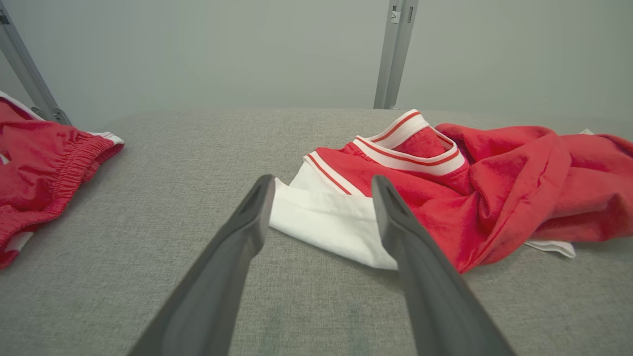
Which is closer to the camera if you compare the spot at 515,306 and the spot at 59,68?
the spot at 515,306
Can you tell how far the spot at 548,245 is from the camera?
18.8 centimetres
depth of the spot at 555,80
68.9 centimetres
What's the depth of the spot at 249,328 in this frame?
14.6 centimetres
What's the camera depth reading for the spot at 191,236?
19.0 centimetres
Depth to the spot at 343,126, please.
33.0 centimetres
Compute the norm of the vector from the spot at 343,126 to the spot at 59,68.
74.3 centimetres
